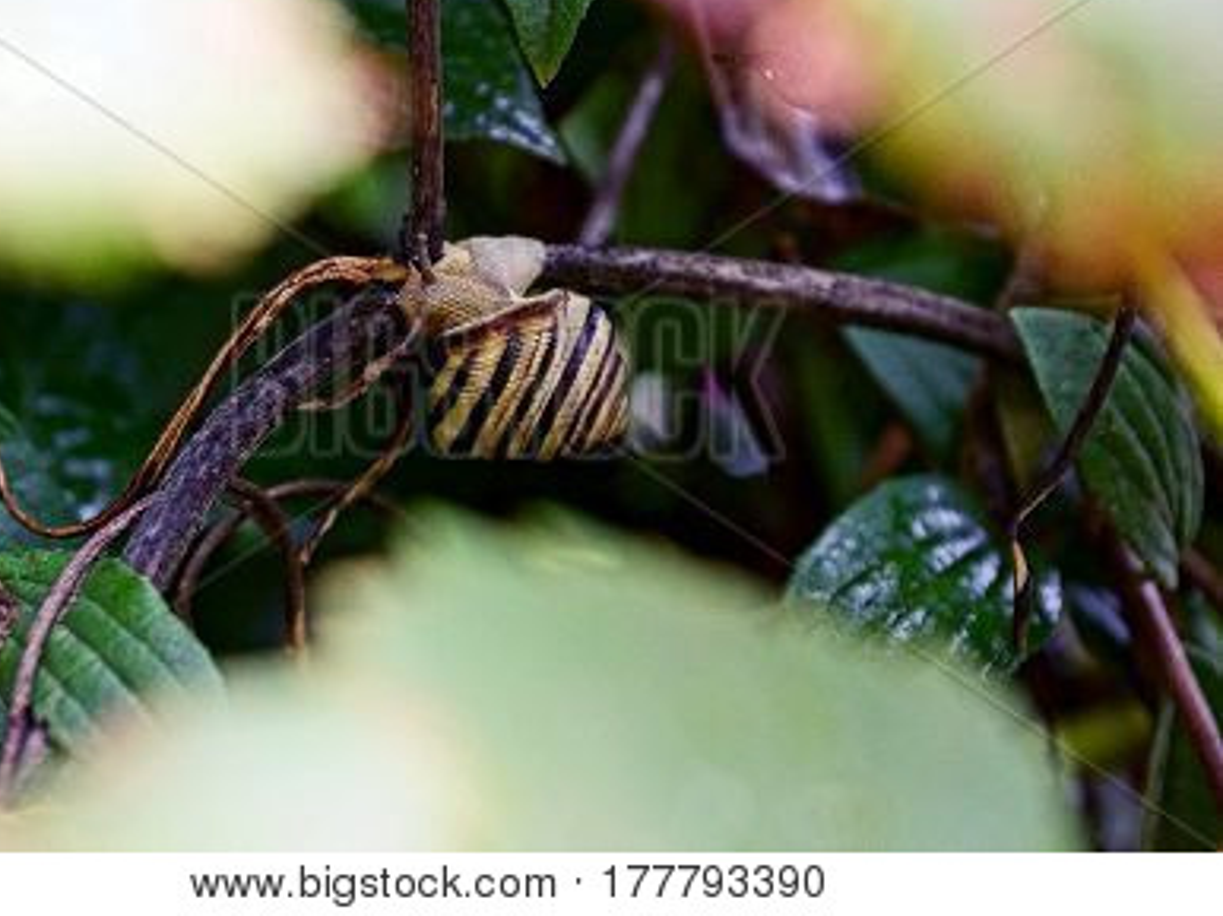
Camera-to-striped snail shell near (518, 359) range?

0.275 meters.

From where this photo was taken, how far away is the glossy leaf near (1123, 432)?

0.301 meters.

Depth reading at the surface at (49, 141)?

0.309 meters.

From the camera, how far is the surface at (68, 267)?

0.321 meters.

